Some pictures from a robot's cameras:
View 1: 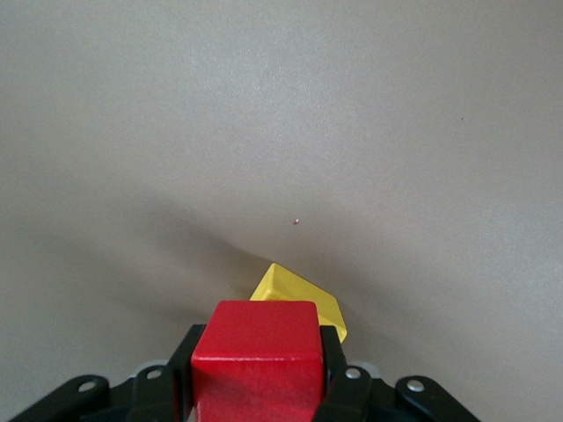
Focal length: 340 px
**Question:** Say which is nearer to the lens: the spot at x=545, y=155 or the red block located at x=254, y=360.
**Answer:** The red block located at x=254, y=360.

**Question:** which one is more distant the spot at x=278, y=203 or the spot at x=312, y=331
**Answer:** The spot at x=278, y=203.

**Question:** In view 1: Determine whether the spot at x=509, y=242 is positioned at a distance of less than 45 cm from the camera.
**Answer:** Yes.

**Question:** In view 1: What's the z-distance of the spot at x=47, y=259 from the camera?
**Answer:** 22.3 cm.

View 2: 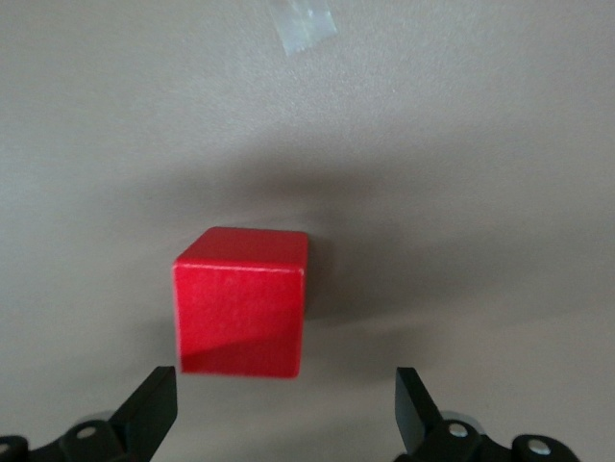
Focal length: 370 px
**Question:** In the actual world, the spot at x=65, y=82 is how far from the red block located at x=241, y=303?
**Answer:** 12.5 cm.

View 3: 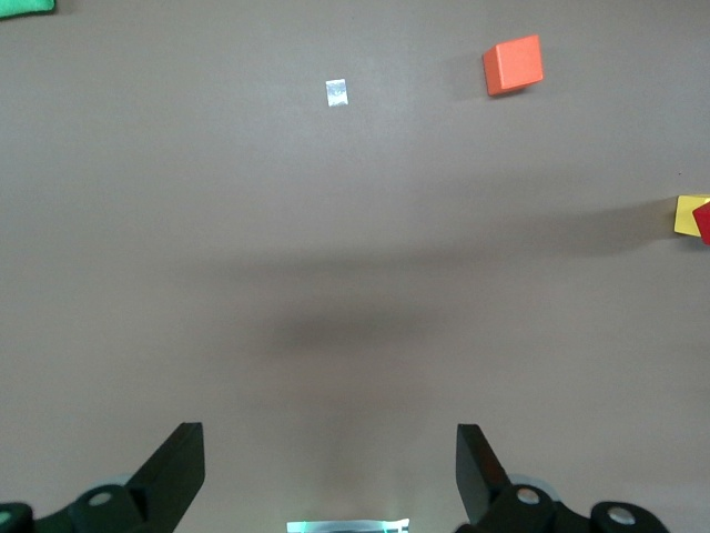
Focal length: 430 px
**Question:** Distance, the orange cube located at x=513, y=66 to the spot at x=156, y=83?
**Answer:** 42.2 cm.

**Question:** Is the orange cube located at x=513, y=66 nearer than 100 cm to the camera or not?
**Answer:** Yes.

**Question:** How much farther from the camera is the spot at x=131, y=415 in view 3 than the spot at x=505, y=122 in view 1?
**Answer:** 41.7 cm.

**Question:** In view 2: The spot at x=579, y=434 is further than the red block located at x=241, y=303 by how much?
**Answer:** 7.4 cm.

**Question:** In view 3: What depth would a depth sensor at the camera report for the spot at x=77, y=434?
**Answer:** 63.0 cm.

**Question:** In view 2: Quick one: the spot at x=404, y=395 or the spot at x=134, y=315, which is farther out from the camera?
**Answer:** The spot at x=134, y=315.

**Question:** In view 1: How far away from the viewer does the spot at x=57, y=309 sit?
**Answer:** 22.8 cm.

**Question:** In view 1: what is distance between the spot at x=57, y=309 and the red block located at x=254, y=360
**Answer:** 17.7 cm.

